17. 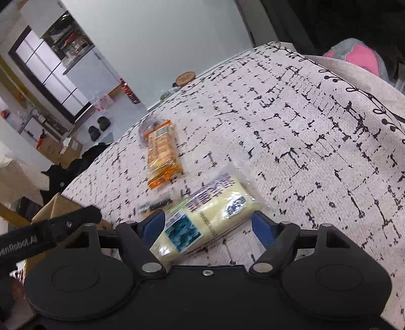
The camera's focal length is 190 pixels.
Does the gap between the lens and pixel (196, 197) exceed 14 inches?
No.
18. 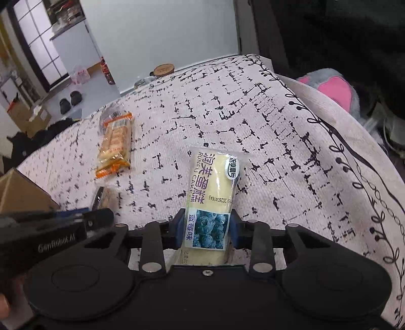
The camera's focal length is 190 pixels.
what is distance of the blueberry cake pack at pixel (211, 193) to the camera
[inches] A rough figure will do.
The distance from the camera to the blueberry cake pack at pixel (211, 193) is 5 inches.
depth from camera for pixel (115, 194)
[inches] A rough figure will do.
The distance between the lens and pixel (115, 194) is 8 inches.
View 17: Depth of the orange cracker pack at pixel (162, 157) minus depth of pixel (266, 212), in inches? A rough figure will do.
Seen from the camera, the orange cracker pack at pixel (162, 157) lies further off than pixel (266, 212) by about 3 inches.
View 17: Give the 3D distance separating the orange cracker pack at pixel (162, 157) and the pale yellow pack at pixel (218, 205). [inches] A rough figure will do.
The actual distance between the orange cracker pack at pixel (162, 157) and the pale yellow pack at pixel (218, 205) is close to 4 inches.
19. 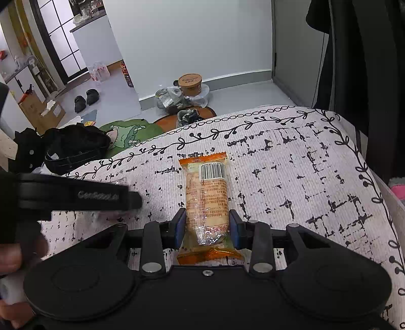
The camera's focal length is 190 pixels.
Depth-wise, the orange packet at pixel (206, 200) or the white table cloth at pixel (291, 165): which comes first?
Looking at the orange packet at pixel (206, 200) and the white table cloth at pixel (291, 165), the camera sits closer to the orange packet.
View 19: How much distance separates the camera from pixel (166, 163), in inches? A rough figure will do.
Pixel (166, 163) lies at roughly 8 inches from the camera.
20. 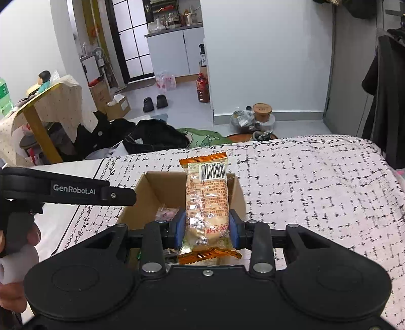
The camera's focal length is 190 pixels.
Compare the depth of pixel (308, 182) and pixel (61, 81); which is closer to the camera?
Between pixel (308, 182) and pixel (61, 81), the one closer to the camera is pixel (308, 182).
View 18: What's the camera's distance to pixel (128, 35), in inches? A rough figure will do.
Measured from the camera, pixel (128, 35) is 36 inches away.
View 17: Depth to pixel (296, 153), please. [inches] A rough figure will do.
Pixel (296, 153) appears at a camera distance of 7 inches.
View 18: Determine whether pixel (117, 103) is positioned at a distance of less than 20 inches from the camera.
Yes.
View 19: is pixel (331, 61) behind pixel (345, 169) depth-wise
Yes.
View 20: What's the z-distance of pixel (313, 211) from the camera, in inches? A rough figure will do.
The distance from the camera to pixel (313, 211) is 12 inches.
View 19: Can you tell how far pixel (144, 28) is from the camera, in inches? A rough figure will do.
The camera depth at pixel (144, 28) is 32 inches.
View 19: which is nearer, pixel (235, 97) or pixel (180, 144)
Of pixel (235, 97) and pixel (180, 144), the shallower in depth is pixel (180, 144).
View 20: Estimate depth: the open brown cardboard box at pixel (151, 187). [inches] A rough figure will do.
From where the picture was taken, the open brown cardboard box at pixel (151, 187) is about 12 inches away.
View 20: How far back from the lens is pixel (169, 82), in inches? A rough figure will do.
The range from the camera to pixel (169, 82) is 86 inches.
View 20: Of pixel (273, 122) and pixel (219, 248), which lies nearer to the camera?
Of pixel (273, 122) and pixel (219, 248), the lower depth value goes to pixel (219, 248).
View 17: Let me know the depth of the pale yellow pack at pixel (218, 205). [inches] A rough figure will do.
In camera coordinates, the pale yellow pack at pixel (218, 205) has a depth of 6 inches.
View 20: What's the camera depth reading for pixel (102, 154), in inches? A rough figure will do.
The distance from the camera to pixel (102, 154) is 47 inches.
